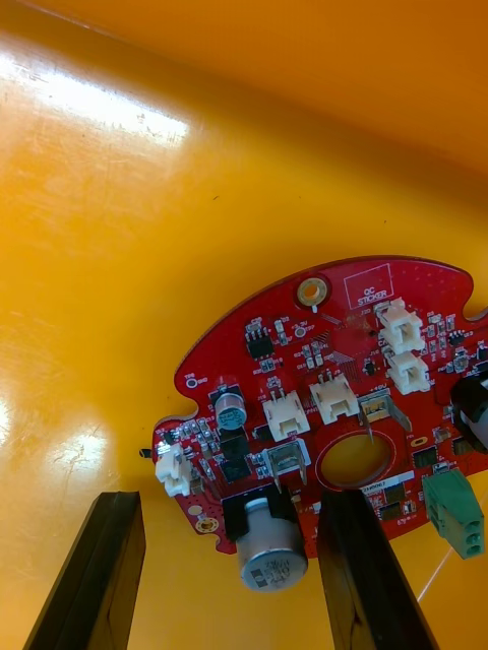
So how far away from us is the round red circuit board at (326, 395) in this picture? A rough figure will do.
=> 9 cm, roughly.
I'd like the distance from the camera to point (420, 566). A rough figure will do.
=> Depth: 12 cm.
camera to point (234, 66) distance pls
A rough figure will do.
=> Roughly 8 cm from the viewpoint.
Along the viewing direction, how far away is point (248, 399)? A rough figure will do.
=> Depth: 9 cm.
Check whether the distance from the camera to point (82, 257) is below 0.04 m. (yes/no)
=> no
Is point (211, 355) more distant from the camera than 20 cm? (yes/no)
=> no
